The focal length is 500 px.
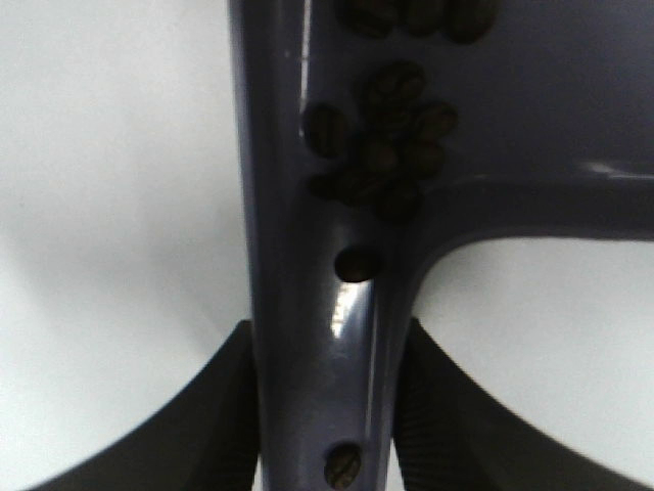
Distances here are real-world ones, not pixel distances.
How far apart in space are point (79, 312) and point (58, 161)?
0.04m

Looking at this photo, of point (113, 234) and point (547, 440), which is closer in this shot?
point (547, 440)

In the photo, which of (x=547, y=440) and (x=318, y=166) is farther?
(x=318, y=166)

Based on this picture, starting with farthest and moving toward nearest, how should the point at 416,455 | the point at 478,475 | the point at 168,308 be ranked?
the point at 168,308, the point at 416,455, the point at 478,475

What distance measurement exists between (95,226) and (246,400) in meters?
0.05

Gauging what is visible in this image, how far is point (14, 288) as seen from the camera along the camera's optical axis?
0.13 metres

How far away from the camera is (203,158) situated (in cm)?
10.7

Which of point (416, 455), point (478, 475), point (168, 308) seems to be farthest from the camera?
point (168, 308)

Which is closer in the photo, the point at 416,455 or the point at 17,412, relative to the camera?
the point at 416,455

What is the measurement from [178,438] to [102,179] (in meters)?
0.06

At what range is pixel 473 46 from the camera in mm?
104

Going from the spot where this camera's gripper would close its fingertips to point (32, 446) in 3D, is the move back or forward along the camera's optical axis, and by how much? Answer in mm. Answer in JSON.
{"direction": "forward", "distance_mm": 37}

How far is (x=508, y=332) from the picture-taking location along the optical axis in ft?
0.41

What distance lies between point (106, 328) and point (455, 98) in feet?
0.34

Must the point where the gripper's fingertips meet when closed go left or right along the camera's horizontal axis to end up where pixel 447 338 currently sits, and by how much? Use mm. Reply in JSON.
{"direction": "right", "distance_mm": 31}

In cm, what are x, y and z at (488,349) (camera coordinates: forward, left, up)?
(12.7, -4.1, -3.2)

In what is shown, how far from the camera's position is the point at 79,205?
4.48 inches

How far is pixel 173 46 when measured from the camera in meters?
0.10

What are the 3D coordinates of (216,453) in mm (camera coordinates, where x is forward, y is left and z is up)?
(70, 15, -32)

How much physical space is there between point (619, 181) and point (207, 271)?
99mm

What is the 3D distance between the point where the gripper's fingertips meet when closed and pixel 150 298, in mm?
45

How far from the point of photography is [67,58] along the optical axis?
98 mm

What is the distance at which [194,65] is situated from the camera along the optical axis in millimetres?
97

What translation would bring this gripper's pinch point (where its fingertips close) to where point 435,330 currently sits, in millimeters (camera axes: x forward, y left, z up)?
(5, -28, 5)

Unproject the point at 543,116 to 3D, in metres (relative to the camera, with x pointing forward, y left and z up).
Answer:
(0.113, -0.048, 0.024)

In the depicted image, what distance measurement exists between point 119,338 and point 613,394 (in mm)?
130

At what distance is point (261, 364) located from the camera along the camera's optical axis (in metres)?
0.10
